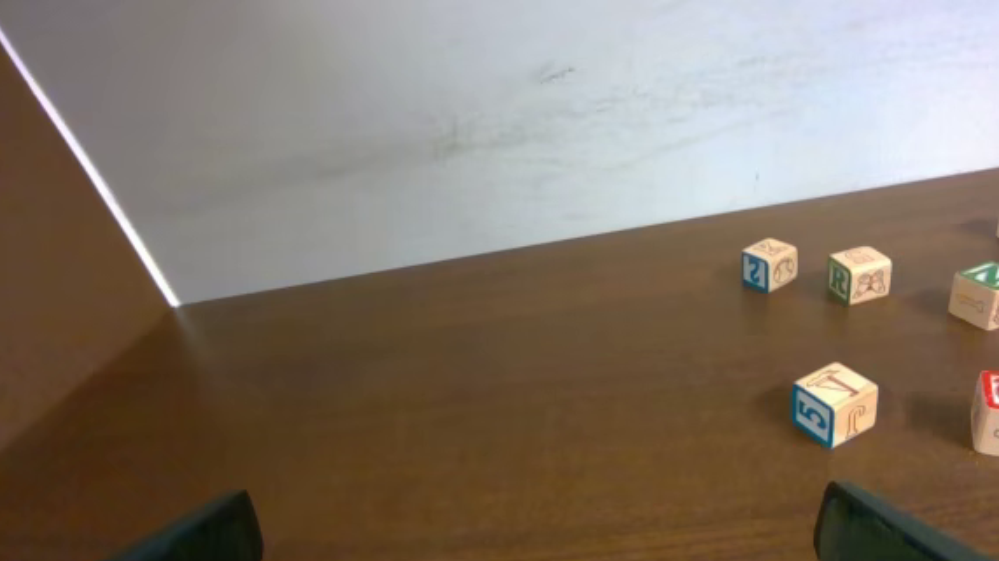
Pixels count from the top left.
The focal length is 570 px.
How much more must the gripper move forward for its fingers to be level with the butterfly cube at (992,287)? ~25.2cm.
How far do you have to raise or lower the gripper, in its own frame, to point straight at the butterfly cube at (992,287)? Down: 6.6cm.
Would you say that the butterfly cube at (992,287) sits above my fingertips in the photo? Yes.
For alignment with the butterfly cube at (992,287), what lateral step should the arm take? Right: 28.0cm.
